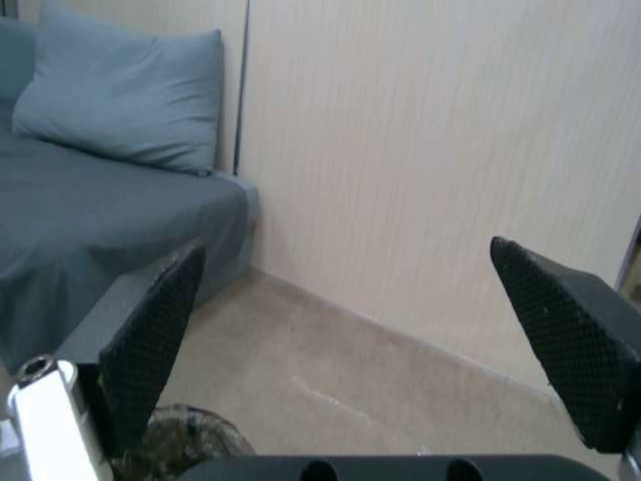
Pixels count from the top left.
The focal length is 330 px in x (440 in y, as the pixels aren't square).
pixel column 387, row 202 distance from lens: 44.0 inches.
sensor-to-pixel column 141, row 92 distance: 44.2 inches.
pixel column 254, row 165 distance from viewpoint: 50.3 inches.
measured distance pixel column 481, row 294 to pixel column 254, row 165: 35.1 inches.
